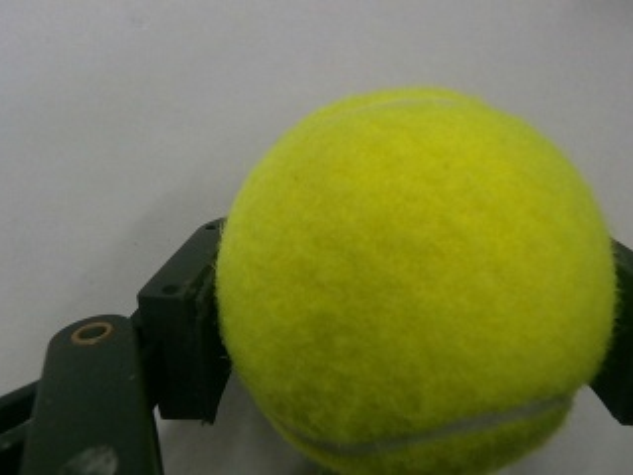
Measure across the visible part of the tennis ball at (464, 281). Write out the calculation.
True span ≈ 4.8 cm
Edges: (216, 281), (614, 281)
Span in the image = 614 − 216 = 398 px
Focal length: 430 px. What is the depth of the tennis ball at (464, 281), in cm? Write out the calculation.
Depth = focal length × true span ÷ span in the image = 430 × 4.8 ÷ 398 = 5.2 cm
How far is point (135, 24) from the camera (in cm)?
12.7
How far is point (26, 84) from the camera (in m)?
0.115
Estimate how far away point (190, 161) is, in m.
0.115
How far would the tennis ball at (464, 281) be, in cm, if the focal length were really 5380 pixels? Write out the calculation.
Depth = focal length × true span ÷ span in the image = 5380 × 4.8 ÷ 398 = 64.9 cm
